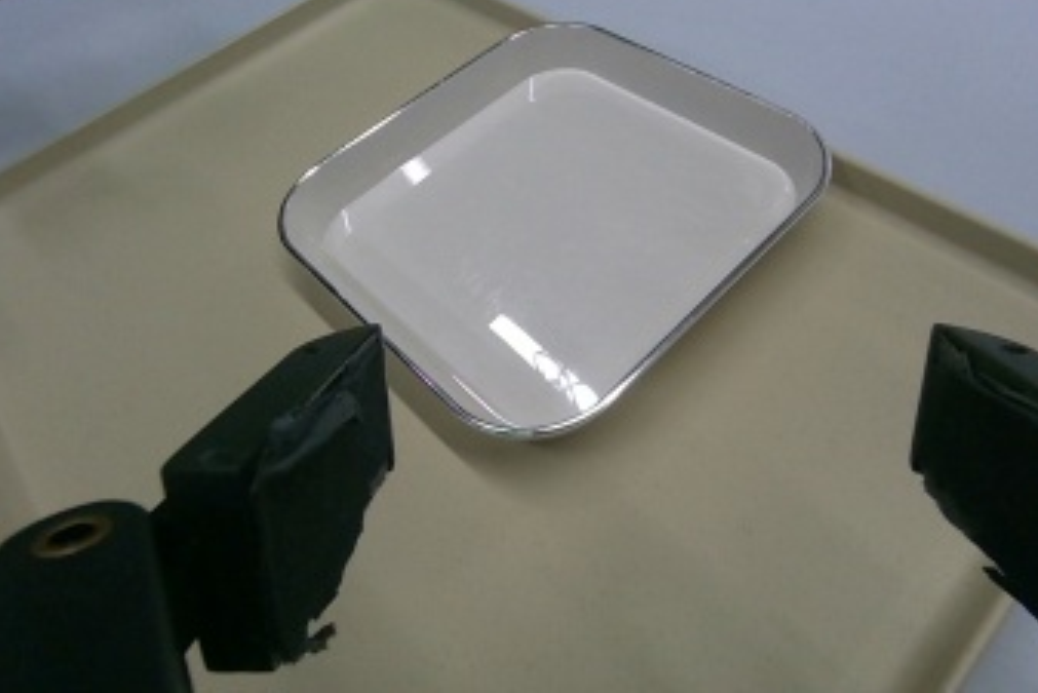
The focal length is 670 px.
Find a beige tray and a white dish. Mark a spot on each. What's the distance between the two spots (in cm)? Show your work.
Beige tray: at (703, 546), depth ~ 16.9 cm
White dish: at (531, 223), depth ~ 24.1 cm
Gap across the image ~ 10.6 cm
Depth gap = 24.1 - 16.9 = 7.2 cm
Total distance = sqrt(gap across the image**2 + depth gap**2) = sqrt(10.6**2 + 7.2**2) = 12.8 cm
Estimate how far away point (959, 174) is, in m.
0.230
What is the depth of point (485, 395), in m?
0.204
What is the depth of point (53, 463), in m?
0.210
